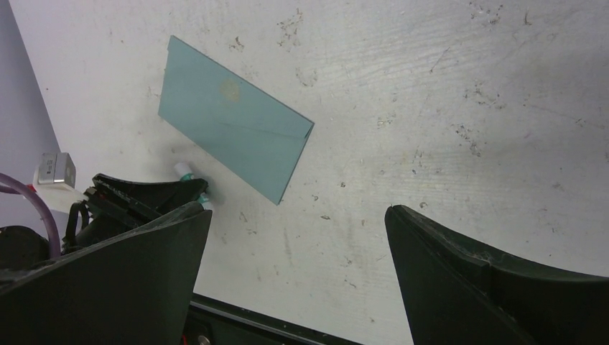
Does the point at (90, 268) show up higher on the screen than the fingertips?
No
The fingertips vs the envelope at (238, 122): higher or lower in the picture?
Lower
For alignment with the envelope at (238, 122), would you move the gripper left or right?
left
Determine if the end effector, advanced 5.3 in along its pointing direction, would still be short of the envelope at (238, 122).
Yes
